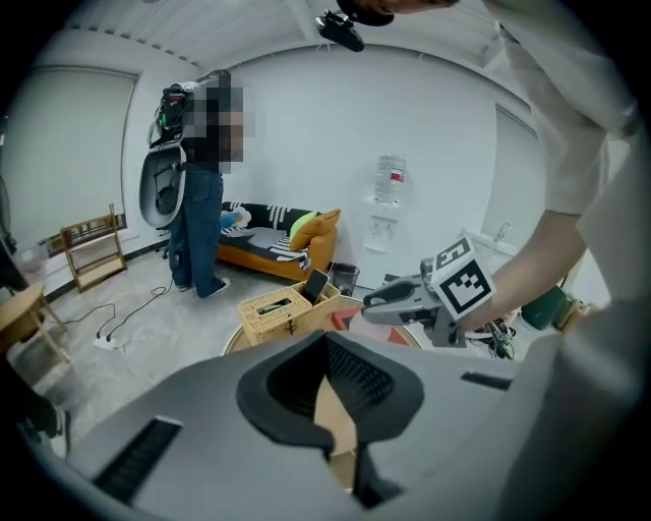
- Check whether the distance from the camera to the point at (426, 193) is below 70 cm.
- Nope.
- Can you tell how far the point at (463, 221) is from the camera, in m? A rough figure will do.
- 1.42 m.
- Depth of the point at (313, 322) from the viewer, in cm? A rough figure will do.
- 44 cm.
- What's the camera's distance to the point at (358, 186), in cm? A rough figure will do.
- 156 cm.
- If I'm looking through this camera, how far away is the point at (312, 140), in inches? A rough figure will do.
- 58 in.
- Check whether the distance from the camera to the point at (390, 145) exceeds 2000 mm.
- Nope.
